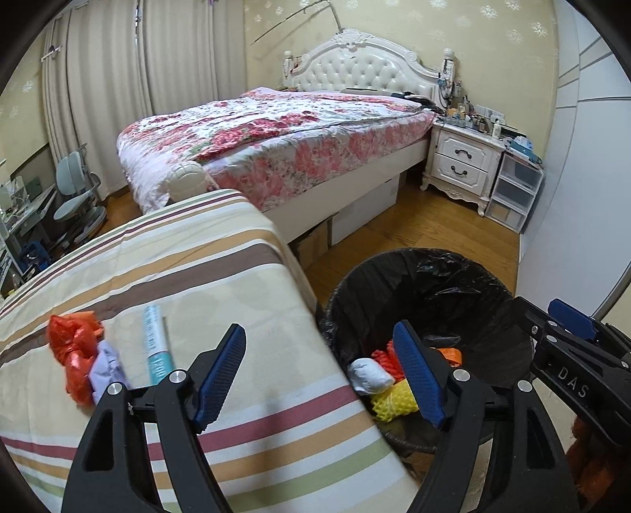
- So which is further, point (x=178, y=388) or point (x=363, y=163)? Answer in JSON.
- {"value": "point (x=363, y=163)"}
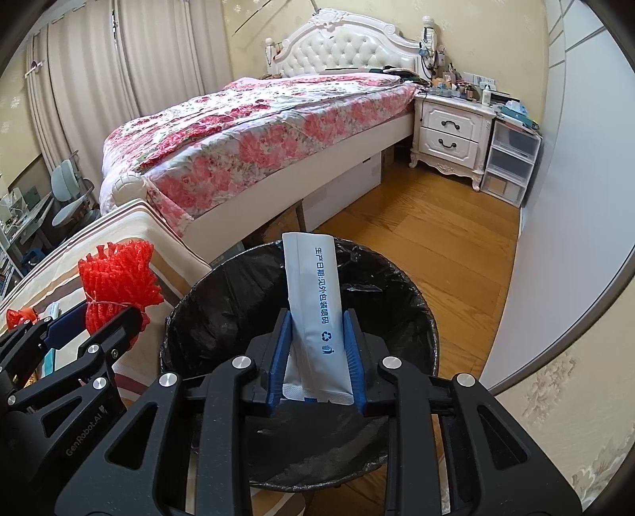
- So which is further, point (x=489, y=185) or point (x=366, y=116)? Answer in JSON.
- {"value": "point (x=489, y=185)"}
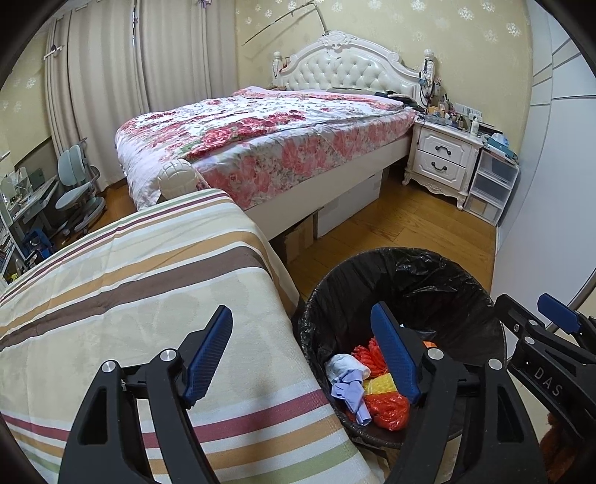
- So which is further, point (x=355, y=180) or point (x=288, y=106)? Answer in JSON.
- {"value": "point (x=355, y=180)"}
